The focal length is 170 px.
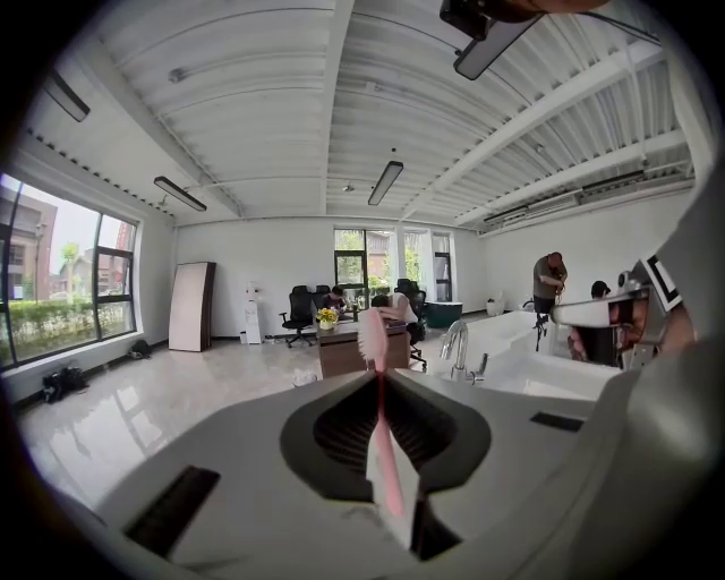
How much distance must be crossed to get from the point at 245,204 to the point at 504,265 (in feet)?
20.496

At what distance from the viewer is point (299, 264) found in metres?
3.242

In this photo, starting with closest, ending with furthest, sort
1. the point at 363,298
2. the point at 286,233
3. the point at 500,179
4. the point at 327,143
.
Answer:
the point at 327,143
the point at 500,179
the point at 286,233
the point at 363,298

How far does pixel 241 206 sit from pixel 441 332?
458.7 cm

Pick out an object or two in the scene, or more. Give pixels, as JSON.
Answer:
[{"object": "pink toothbrush", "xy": [382, 437]}]

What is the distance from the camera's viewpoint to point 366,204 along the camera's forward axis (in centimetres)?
331.5

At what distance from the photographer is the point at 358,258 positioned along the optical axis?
371.9 cm

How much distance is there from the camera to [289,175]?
205.7cm

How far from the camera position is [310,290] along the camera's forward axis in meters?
3.292

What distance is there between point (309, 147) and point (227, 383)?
9.507 feet

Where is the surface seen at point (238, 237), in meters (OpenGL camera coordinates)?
(-2.591, 1.010, -2.883)

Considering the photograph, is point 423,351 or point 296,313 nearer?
point 423,351

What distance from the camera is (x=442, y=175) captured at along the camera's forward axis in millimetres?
2258

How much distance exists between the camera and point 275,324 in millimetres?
3073

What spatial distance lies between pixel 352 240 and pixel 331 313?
8.382 feet

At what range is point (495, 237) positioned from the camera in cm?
411.4

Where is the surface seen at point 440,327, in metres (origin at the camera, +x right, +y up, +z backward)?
(1.519, -0.850, -3.373)

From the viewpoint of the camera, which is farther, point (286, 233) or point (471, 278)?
point (471, 278)
